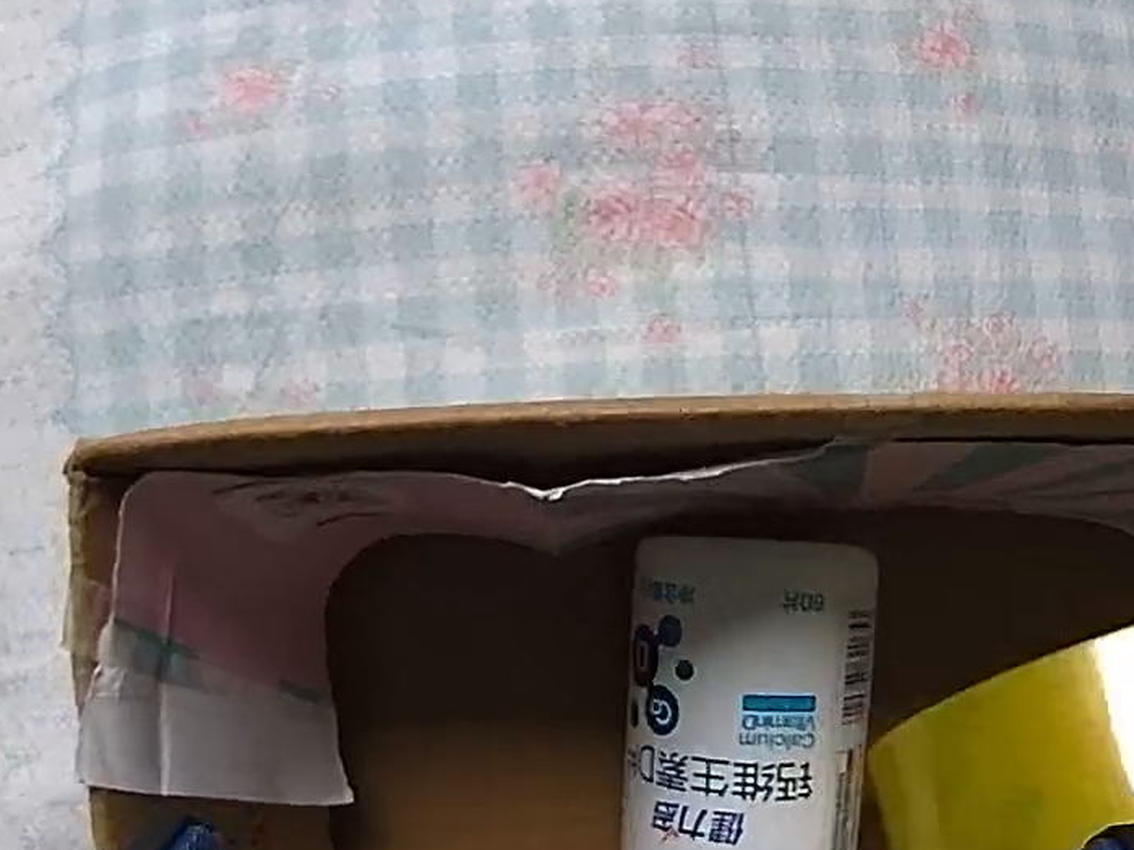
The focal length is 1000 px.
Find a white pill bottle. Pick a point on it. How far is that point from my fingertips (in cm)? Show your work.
Where the fingertips would meet: at (651, 806), depth ≈ 13.1 cm
White pill bottle: at (748, 644), depth ≈ 18.1 cm
Forward = object depth - fingertip depth = 18.1 - 13.1 = 5.0 cm
Right of the fingertips ≈ 1.8 cm
Down from the fingertips ≈ -1.7 cm
Straight-line distance = √(forward² + right² + down²) = √(5.0² + 1.8² + (-1.7)²) = 5.6 cm
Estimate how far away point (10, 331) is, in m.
0.21
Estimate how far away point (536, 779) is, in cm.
21.8
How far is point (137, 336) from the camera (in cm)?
21.2
